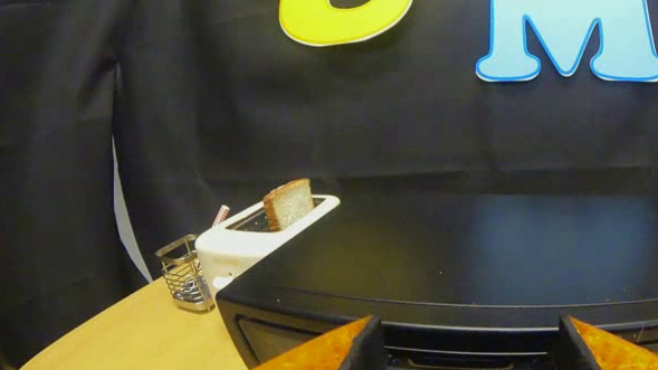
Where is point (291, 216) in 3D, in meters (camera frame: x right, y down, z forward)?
(-0.045, 0.040, 0.421)

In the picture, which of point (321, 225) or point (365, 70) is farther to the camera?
point (365, 70)

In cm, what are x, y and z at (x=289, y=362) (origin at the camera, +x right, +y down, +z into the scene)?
(-1.9, 6.7, 11.2)

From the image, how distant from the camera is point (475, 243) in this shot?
0.221m

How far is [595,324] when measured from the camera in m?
0.112

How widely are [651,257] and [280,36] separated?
721 millimetres

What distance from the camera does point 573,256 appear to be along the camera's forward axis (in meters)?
0.174

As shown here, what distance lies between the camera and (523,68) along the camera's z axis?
0.520 metres

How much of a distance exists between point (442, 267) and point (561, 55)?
0.529m

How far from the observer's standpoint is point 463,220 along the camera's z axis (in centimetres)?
26.6

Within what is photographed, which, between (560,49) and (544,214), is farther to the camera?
(560,49)

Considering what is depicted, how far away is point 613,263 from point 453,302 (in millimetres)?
101

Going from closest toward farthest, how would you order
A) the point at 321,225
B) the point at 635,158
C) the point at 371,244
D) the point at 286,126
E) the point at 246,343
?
the point at 246,343
the point at 371,244
the point at 321,225
the point at 635,158
the point at 286,126

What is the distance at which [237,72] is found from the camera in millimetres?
728

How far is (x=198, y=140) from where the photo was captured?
790mm

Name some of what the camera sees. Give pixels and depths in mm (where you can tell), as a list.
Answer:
- small wire mesh holder [183,273]
- black toaster oven [504,259]: 190 mm
- white pop-up toaster [251,237]: 364 mm

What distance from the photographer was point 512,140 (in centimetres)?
54.8

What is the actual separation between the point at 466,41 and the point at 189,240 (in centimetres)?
59.7
